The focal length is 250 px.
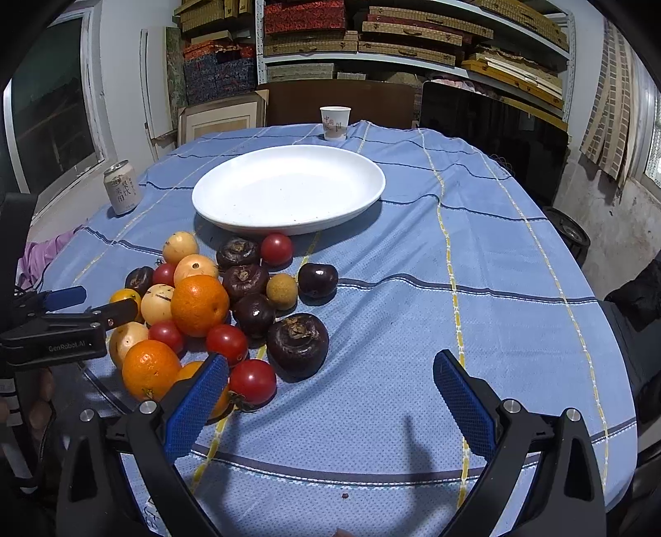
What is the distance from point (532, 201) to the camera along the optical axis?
34.4 centimetres

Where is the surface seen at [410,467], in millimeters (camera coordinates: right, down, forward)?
(47, 110, 116)

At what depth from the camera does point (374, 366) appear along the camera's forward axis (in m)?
0.169

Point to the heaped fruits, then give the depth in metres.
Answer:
[215,306], 0.170 metres

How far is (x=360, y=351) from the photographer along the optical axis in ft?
0.578

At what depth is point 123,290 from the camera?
0.172 meters

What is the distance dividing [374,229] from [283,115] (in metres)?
1.354

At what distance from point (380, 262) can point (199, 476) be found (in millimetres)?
232

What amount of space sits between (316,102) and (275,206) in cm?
125.3

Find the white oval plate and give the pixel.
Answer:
[289,188]

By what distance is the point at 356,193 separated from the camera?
1.067ft

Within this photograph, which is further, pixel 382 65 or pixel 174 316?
pixel 382 65

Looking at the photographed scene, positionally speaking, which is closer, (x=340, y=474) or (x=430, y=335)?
(x=340, y=474)

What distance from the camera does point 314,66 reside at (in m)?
1.062

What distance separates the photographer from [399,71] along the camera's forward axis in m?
1.042

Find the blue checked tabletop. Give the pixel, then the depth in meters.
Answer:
[413, 314], 0.201 meters

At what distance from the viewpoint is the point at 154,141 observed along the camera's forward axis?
1149mm

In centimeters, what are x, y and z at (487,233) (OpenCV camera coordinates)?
(20.5, -6.4, 28.7)

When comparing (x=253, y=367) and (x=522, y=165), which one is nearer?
(x=253, y=367)
